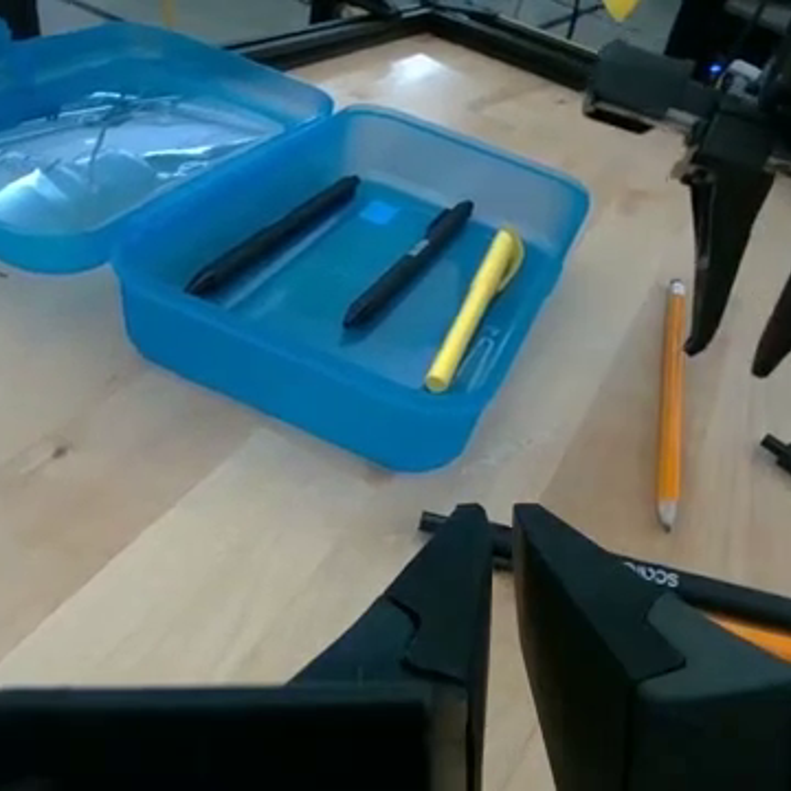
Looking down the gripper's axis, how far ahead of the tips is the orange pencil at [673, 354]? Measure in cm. 21.4
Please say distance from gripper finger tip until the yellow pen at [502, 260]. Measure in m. 0.221
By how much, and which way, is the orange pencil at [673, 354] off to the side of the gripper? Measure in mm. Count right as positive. 100
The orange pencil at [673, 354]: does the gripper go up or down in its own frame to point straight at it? down
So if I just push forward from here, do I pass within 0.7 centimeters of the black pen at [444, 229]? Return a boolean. False
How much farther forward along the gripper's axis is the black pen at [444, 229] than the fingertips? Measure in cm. 24.8
